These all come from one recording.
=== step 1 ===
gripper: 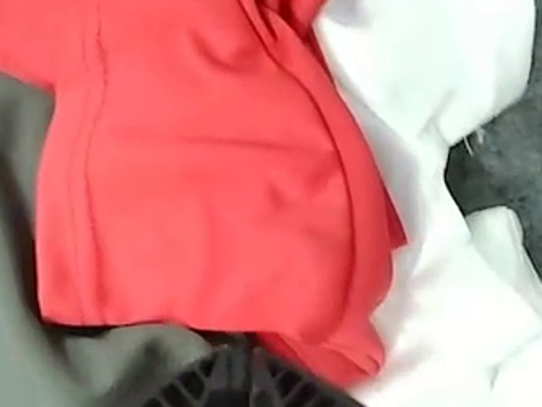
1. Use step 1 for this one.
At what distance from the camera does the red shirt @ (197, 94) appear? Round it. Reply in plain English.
It's 0.20m away.
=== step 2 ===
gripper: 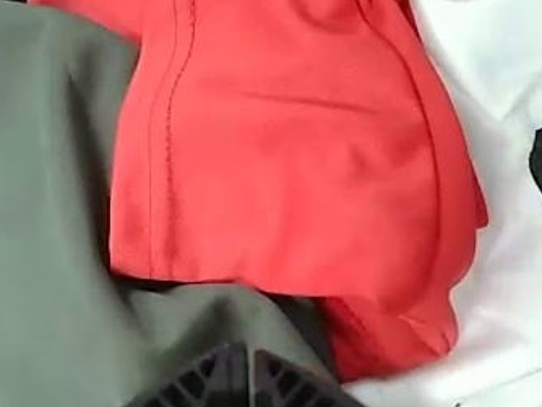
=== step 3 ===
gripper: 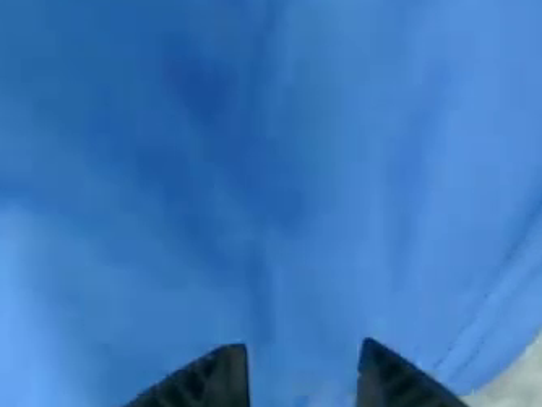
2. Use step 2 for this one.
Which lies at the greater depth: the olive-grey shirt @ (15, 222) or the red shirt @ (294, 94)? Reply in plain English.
The farther one is the olive-grey shirt.
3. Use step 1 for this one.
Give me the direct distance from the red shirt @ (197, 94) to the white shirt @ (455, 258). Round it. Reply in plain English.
Roughly 0.09m.
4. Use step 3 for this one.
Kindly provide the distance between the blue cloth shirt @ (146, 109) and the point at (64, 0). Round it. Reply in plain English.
Straight line: 0.03m.
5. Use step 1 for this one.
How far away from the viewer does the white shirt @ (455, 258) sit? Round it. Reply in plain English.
Its depth is about 0.21m.
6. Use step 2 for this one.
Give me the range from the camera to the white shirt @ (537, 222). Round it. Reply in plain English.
About 0.21m.
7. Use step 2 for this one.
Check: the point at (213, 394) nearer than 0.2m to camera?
yes
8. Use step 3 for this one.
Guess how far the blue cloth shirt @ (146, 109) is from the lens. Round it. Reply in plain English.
The blue cloth shirt @ (146, 109) sits about 0.17m away.
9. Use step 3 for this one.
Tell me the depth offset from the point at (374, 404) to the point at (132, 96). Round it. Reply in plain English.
My estimate is 0.06m.
